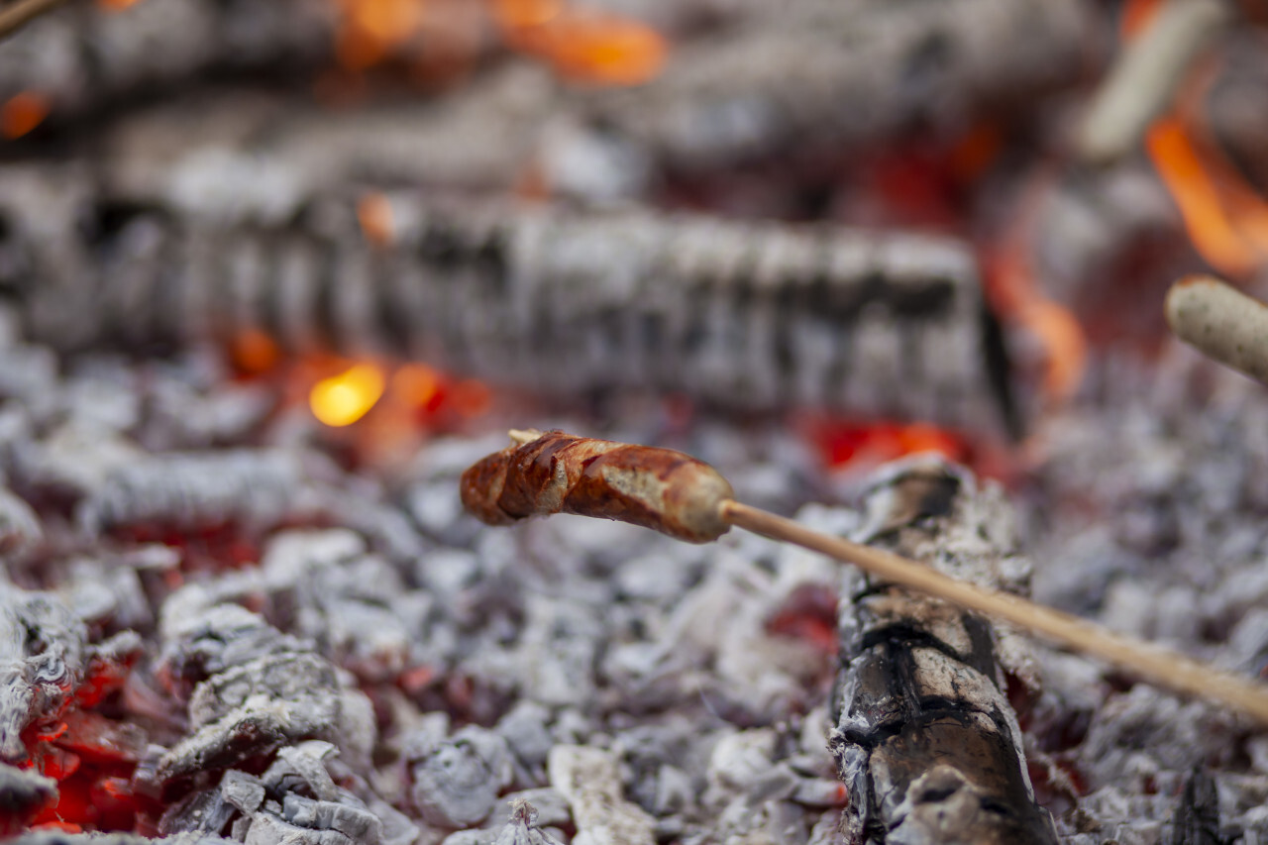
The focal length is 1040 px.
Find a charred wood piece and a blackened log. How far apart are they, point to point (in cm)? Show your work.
Charred wood piece: pixel (254, 694), depth ≈ 48.9 cm
Blackened log: pixel (933, 679), depth ≈ 45.4 cm
Gap in the image plane ≈ 30.9 cm
Depth gap = 48.9 - 45.4 = 3.5 cm
Total distance = √(gap in the image plane² + depth gap²) = √(30.9² + 3.5²) = 31.1 cm
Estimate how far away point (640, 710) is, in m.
0.559
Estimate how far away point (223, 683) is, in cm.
49.3
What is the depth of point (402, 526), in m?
0.643
